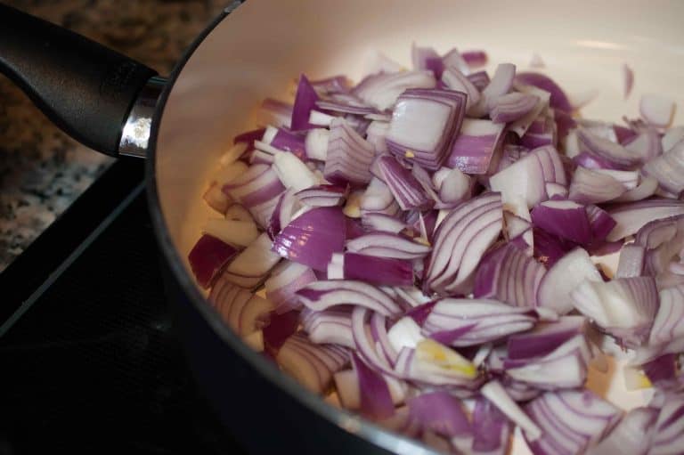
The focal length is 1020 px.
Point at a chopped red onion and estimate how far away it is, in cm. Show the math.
Pixel: (475, 321)
Opposite edges: (423, 325), (535, 318)
Apparent span = √((535 - 423)² + (325 - 318)²) = 112 px
Real span ≈ 3.4 cm
Distance = focal length × real span / apparent span = 1020 × 3.4 / 112 = 31.0 cm
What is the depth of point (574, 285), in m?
0.329
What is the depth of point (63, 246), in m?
0.366
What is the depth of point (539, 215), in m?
0.349
